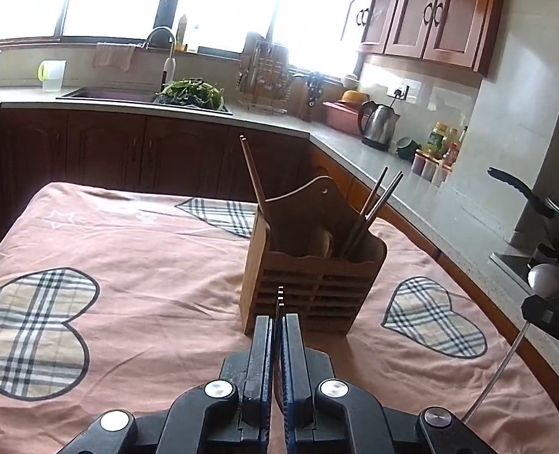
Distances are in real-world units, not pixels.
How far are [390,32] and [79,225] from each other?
149.2 centimetres

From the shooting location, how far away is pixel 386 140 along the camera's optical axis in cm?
157.2

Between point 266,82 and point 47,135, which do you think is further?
point 266,82

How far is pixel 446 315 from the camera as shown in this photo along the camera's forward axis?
19.59 inches

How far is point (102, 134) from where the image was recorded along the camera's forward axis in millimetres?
1215

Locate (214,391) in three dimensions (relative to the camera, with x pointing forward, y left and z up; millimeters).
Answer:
(71, 15, -38)

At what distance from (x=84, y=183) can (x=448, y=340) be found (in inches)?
56.45

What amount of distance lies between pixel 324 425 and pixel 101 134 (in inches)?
56.45

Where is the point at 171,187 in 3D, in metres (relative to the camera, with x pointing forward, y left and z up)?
(1.417, 0.471, 0.176)

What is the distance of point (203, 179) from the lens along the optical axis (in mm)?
1443

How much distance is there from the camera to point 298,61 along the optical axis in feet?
6.485

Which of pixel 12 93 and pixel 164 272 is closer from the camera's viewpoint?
pixel 164 272

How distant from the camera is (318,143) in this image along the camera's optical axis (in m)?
1.370

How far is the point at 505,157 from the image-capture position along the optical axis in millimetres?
841

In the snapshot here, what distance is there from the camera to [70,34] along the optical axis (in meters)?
1.506

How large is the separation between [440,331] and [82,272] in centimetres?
52.5

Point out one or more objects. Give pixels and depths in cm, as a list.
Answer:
- wooden utensil holder (317,284): 36.8 cm

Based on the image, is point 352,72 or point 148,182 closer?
point 148,182
